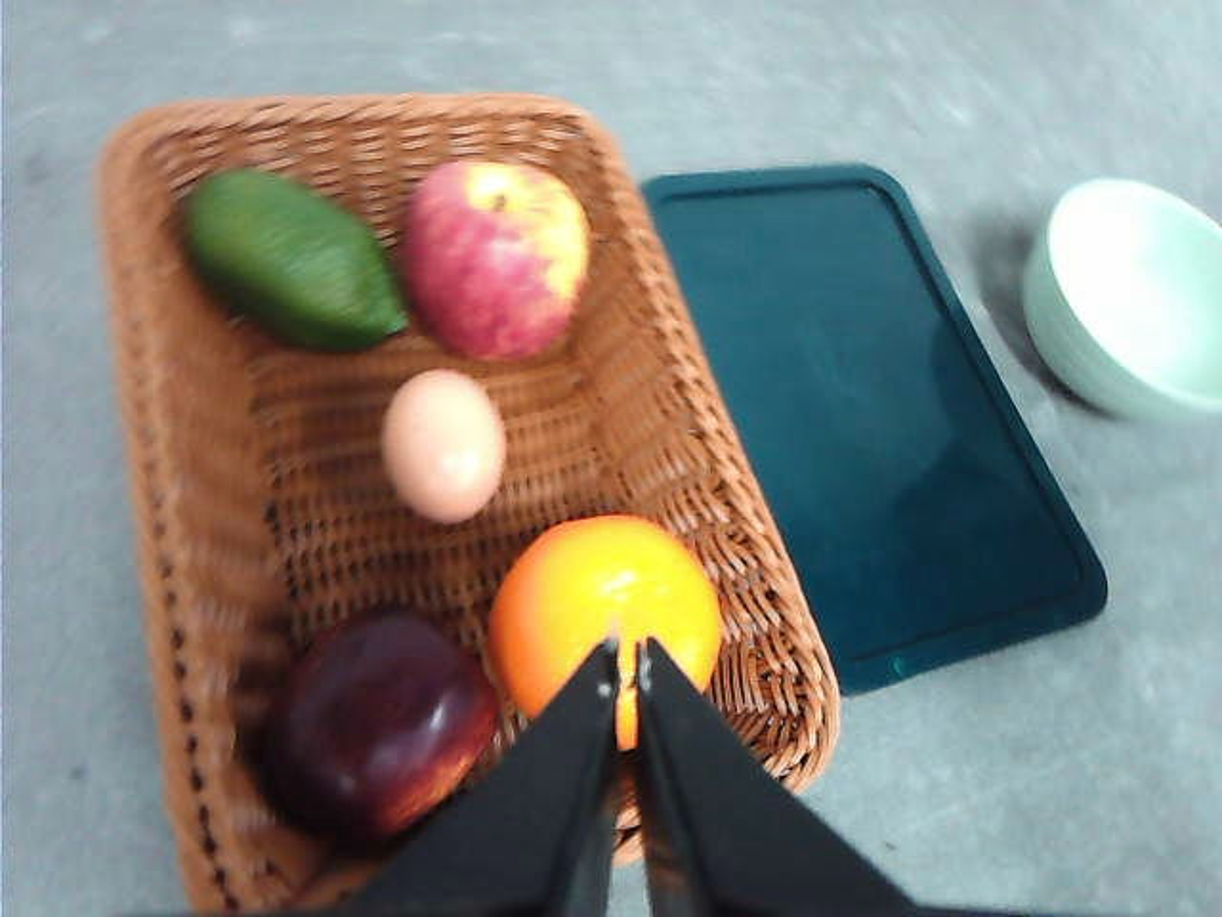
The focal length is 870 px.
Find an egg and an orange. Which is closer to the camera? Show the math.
Egg: pixel (443, 430), depth ≈ 30.8 cm
Orange: pixel (600, 577), depth ≈ 27.8 cm
Compare the depths: 27.8 < 30.8
Closer to the camera: orange
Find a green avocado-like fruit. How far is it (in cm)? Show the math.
Position in the image: (281, 253)
Edge pixels: (259, 322), (333, 203)
Size in the image = √((333 − 259)² + (322 − 203)²) = 140 px
Real size ≈ 5.2 cm
Depth = focal length × real size / size in the image = 870 × 5.2 / 140 = 32.3 cm
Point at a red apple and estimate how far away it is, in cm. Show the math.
Position in the image: (493, 256)
Edge pixels: (485, 358), (502, 164)
Size in the image = √((502 − 485)² + (358 − 164)²) = 195 px
Real size ≈ 7.5 cm
Depth = focal length × real size / size in the image = 870 × 7.5 / 195 = 33.5 cm
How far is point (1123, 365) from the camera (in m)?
0.42
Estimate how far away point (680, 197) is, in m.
0.45
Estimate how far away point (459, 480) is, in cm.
30.5
